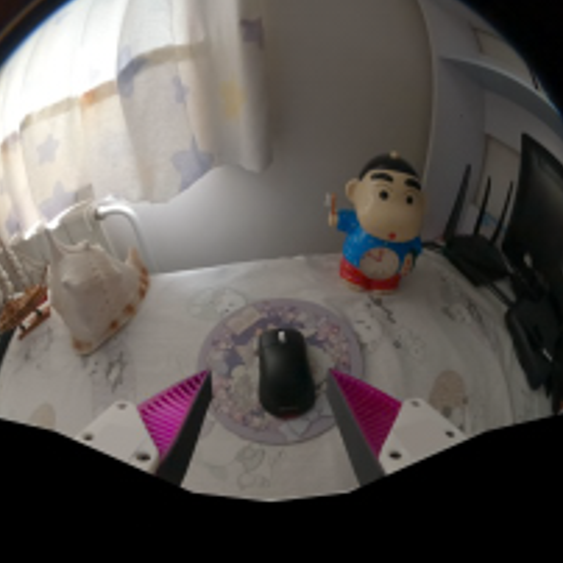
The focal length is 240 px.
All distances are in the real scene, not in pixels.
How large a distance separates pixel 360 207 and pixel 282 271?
18.5cm

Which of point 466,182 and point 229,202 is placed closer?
point 466,182

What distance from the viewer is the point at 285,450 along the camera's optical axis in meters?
0.230

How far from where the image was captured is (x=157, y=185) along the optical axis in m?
0.406

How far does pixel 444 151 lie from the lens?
20.22 inches

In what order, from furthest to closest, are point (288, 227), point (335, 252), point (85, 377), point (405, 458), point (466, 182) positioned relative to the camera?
point (335, 252)
point (288, 227)
point (466, 182)
point (85, 377)
point (405, 458)

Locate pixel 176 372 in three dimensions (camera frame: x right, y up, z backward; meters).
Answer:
(-0.142, -0.124, -0.295)

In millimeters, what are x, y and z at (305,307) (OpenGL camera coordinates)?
(37, -41, -380)

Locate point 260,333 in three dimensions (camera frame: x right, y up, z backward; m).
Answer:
(-0.030, -0.074, -0.344)

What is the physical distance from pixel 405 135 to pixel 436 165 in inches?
5.50

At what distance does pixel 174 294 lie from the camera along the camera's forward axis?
400mm

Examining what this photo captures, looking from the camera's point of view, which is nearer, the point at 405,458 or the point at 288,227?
the point at 405,458

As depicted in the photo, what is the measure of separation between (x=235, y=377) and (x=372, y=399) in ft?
0.733

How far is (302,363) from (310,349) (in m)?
0.047

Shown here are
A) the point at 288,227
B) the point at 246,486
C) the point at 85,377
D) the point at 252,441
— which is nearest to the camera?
the point at 246,486

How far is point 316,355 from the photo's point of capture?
32.0 centimetres

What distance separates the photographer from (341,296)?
0.397 m

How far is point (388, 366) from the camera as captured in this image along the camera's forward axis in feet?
1.005

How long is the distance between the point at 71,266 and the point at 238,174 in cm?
42.8

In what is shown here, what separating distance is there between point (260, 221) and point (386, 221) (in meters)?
0.416

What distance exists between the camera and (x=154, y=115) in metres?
0.315

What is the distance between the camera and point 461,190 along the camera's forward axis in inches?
15.59

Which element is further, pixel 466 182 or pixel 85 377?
pixel 466 182
